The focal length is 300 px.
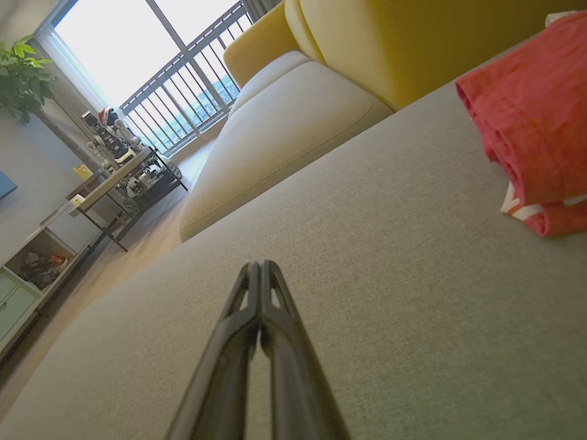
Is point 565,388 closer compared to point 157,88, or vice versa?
point 565,388

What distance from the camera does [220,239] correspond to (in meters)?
0.395

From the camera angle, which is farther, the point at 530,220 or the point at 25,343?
the point at 25,343

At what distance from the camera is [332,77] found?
910 mm

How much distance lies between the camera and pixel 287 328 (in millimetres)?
76

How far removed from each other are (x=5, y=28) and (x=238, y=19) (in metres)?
2.594

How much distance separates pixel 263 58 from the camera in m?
2.480

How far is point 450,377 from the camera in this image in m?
0.157

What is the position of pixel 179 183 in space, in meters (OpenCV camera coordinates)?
(-0.961, -0.311, 2.470)

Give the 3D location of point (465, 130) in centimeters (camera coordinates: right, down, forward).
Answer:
(15.4, -8.1, 29.2)

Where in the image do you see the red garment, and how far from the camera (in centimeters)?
[562,115], 18.7 centimeters

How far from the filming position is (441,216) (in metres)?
0.226

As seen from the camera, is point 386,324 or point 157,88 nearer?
point 386,324

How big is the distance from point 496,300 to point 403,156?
172mm

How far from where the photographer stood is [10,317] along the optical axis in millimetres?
1781

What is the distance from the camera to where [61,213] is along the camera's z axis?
7.775 feet

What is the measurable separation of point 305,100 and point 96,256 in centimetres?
263.5

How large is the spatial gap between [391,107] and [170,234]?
158.2cm
